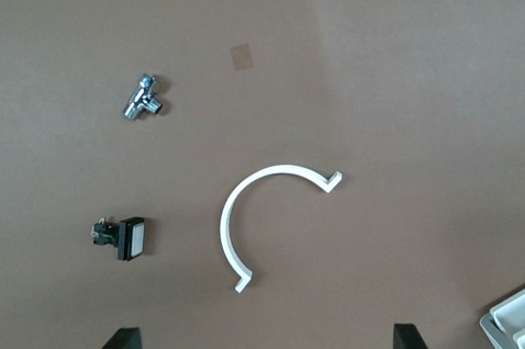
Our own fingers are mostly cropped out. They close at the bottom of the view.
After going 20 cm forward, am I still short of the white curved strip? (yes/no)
yes
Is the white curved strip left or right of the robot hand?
right
